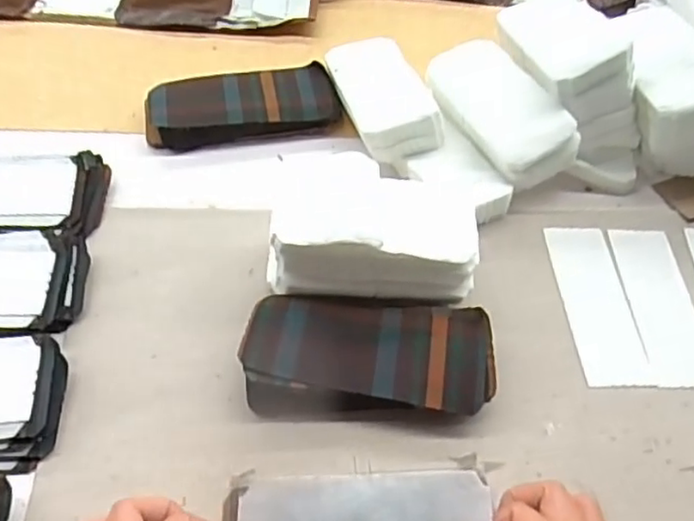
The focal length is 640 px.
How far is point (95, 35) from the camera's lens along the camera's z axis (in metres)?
0.667

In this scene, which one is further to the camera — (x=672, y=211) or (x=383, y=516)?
(x=672, y=211)

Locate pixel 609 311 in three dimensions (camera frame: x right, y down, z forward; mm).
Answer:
(207, 40, 506)

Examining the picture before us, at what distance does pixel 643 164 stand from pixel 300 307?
364mm

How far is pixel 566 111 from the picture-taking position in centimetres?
54.4

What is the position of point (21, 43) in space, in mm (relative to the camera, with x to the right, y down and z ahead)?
(-331, -221, 653)

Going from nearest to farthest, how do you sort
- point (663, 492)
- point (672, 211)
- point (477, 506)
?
point (477, 506)
point (663, 492)
point (672, 211)

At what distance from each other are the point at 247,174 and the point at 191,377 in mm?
200

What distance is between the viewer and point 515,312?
503mm

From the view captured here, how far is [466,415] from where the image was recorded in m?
0.430

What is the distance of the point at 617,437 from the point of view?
1.455ft

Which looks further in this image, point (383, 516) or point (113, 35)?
point (113, 35)

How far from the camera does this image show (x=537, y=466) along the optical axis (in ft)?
1.408

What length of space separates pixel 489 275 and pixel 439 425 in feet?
0.464

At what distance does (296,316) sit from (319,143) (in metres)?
0.201

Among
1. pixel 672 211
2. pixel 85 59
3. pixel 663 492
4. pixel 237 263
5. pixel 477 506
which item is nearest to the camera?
pixel 477 506

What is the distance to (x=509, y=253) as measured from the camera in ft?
1.756

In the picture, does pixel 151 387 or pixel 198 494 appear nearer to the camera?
pixel 198 494

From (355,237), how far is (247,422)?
14.5 centimetres

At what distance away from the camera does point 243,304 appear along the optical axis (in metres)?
0.492

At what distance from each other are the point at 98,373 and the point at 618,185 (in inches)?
18.08

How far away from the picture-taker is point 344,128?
60.3 cm

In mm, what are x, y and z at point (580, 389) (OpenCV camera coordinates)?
(169, 94, 464)
